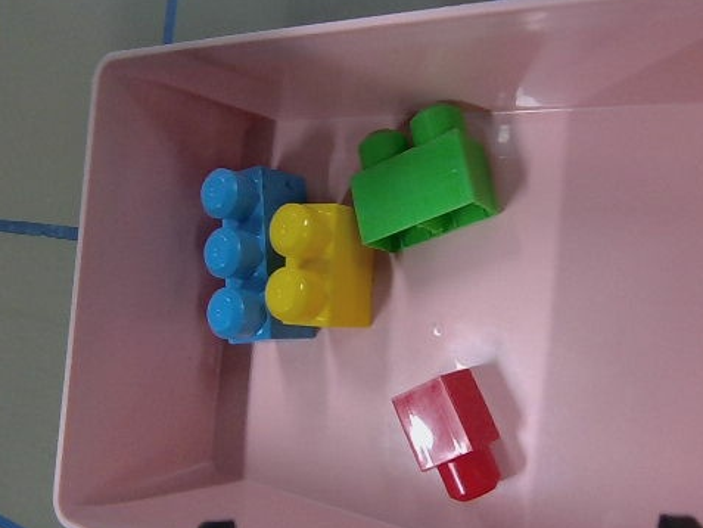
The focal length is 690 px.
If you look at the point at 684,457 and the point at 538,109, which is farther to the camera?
the point at 538,109

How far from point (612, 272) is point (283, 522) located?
0.211 m

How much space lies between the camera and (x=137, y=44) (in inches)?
19.99

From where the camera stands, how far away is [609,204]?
30.9cm

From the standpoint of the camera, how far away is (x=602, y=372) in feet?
1.004

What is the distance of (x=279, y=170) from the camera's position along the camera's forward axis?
16.58 inches

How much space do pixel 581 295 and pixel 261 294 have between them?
16.2cm

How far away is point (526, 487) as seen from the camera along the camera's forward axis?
0.323 meters

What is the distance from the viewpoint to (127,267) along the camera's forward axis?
381 millimetres

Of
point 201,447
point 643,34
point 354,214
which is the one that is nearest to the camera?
point 643,34

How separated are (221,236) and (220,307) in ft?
0.121

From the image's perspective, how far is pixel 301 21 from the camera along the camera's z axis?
16.64 inches

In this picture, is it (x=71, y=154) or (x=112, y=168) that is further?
(x=71, y=154)

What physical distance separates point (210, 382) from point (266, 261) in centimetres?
10.8

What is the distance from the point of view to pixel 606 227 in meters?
0.309

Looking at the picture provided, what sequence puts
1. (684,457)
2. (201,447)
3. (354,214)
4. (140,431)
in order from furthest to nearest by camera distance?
(201,447), (140,431), (354,214), (684,457)

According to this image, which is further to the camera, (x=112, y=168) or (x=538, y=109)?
(x=112, y=168)

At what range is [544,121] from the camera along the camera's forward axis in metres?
0.329

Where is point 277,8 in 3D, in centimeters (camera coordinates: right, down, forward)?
(-4.5, -15.9, 43.4)

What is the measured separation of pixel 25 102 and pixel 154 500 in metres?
0.367

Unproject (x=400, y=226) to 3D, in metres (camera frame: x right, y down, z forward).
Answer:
(0.024, -0.018, 0.334)

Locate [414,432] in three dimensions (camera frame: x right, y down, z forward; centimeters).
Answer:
(3.0, 8.1, 32.4)

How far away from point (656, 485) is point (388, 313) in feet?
0.515
